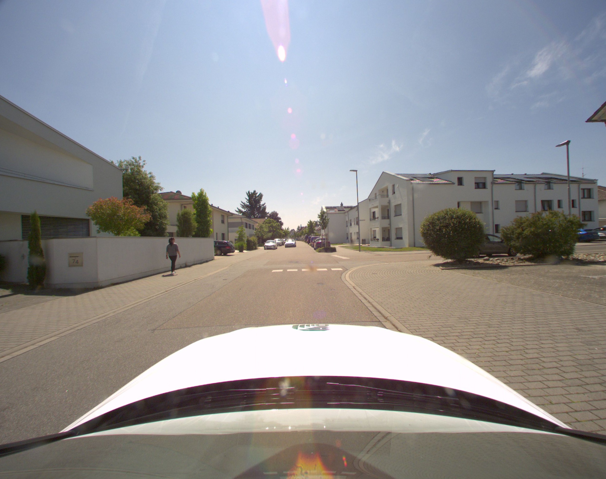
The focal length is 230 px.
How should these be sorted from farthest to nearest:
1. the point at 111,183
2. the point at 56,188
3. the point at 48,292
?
1. the point at 111,183
2. the point at 56,188
3. the point at 48,292

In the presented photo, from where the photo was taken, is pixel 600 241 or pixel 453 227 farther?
pixel 600 241

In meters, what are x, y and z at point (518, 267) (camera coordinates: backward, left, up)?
(-8.99, -8.36, -1.14)

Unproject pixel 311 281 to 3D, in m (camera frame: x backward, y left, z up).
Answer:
(-8.05, -0.14, -1.50)

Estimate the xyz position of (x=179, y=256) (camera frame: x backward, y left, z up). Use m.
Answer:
(-11.15, 6.28, -0.88)

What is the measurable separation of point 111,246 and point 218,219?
86.7ft

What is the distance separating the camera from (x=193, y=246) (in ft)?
49.0

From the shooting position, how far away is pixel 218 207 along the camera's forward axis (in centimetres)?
3641

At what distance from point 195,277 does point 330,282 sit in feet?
19.5

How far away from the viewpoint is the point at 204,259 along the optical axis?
16.5 m

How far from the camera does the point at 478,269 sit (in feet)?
29.4

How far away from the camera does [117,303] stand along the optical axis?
5.96 metres

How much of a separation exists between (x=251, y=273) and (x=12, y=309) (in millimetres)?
6696

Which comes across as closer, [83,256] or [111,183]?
[83,256]

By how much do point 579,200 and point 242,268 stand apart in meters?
42.0

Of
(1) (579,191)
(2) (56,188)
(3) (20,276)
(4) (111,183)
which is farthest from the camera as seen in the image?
(1) (579,191)

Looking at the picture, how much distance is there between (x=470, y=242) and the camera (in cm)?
993

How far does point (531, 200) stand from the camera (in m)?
27.9

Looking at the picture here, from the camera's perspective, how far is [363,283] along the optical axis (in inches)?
290

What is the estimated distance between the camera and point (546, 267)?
8563mm

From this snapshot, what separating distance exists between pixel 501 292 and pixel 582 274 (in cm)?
408

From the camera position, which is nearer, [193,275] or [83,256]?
[83,256]

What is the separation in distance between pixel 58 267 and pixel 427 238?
14.7m
